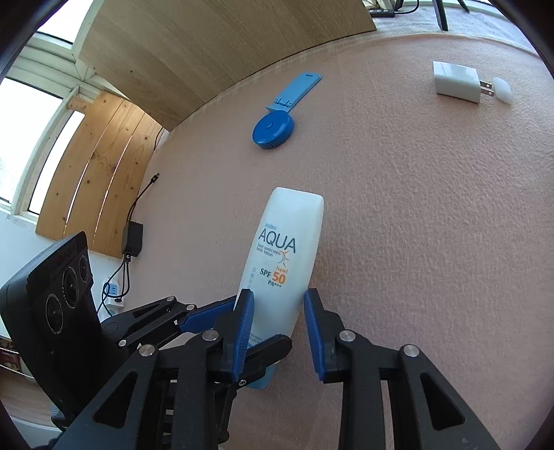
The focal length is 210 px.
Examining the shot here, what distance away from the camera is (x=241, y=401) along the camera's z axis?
16.3 centimetres

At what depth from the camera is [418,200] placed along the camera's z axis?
12.4 centimetres

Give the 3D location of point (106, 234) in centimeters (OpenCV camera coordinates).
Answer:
(-44.3, -1.6, 42.2)

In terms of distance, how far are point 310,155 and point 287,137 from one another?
0.138 feet

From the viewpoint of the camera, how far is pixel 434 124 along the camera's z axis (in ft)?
0.40

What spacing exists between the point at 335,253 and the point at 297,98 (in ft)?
0.62

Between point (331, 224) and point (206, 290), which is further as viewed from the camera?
point (206, 290)

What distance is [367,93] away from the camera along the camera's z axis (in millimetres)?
165

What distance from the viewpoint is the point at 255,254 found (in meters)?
0.13

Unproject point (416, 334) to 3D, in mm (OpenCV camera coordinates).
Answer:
(88, 60, 105)

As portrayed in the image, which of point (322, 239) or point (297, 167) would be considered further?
point (297, 167)

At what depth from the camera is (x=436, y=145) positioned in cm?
11.9

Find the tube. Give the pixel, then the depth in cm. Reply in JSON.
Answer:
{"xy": [287, 242], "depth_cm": 12.1}

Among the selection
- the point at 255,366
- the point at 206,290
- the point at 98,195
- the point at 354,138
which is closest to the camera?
the point at 255,366

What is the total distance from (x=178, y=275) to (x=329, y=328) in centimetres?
24.0

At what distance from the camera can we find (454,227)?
105mm

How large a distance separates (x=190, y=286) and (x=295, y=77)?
316 millimetres

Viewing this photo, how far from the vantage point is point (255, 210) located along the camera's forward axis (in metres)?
0.21
